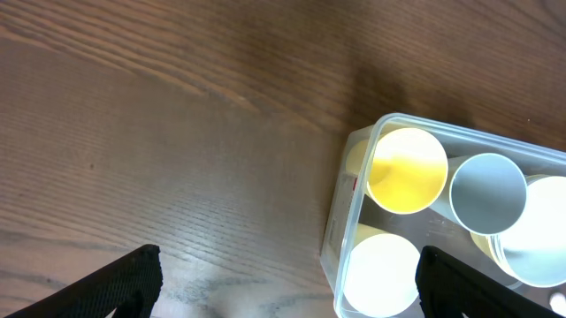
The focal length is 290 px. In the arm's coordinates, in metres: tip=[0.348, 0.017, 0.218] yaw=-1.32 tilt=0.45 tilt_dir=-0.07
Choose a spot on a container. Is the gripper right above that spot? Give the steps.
Container: pixel (423, 226)
Spot straight below the gripper: (253, 183)
Gap right in the picture: about 0.207 m
Gap up in the picture: about -0.054 m
Picture right, in the arm's axes = (cos(yaw), sin(yaw)) = (cos(-1.32), sin(-1.32)) = (0.248, -0.969)
Picture up, in the arm's axes = (-sin(yaw), cos(yaw)) = (0.969, 0.248)
Move = gap right * picture right + gap up * picture up = 0.207 * (0.248, -0.969) + (-0.054) * (0.969, 0.248) = (-0.001, -0.214) m
Target = tip + move = (0.348, 0.017) + (-0.001, -0.214) = (0.347, -0.197) m
Distance to move = sqrt((-0.001)^2 + (-0.214)^2) = 0.214 m
Lined up (within 0.02 m)? 0.214 >= 0.02, so no
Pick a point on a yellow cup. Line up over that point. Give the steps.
Yellow cup: pixel (409, 160)
Spot straight below the gripper: (253, 183)
Gap right in the picture: about 0.157 m
Gap up in the picture: about 0.028 m
Picture right, in the arm's axes = (cos(yaw), sin(yaw)) = (cos(-1.32), sin(-1.32)) = (0.248, -0.969)
Picture up, in the arm's axes = (-sin(yaw), cos(yaw)) = (0.969, 0.248)
Move = gap right * picture right + gap up * picture up = 0.157 * (0.248, -0.969) + 0.028 * (0.969, 0.248) = (0.066, -0.145) m
Target = tip + move = (0.348, 0.017) + (0.066, -0.145) = (0.414, -0.128) m
Distance to move = sqrt(0.066^2 + (-0.145)^2) = 0.159 m
Lined up before the move (within 0.02 m)? 0.159 >= 0.02, so no
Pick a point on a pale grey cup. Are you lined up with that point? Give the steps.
Pale grey cup: pixel (480, 201)
Spot straight below the gripper: (253, 183)
Gap right in the picture: about 0.231 m
Gap up in the picture: about -0.014 m
Picture right, in the arm's axes = (cos(yaw), sin(yaw)) = (cos(-1.32), sin(-1.32)) = (0.248, -0.969)
Picture up, in the arm's axes = (-sin(yaw), cos(yaw)) = (0.969, 0.248)
Move = gap right * picture right + gap up * picture up = 0.231 * (0.248, -0.969) + (-0.014) * (0.969, 0.248) = (0.044, -0.227) m
Target = tip + move = (0.348, 0.017) + (0.044, -0.227) = (0.392, -0.210) m
Distance to move = sqrt(0.044^2 + (-0.227)^2) = 0.231 m
Lined up (within 0.02 m)? 0.231 >= 0.02, so no
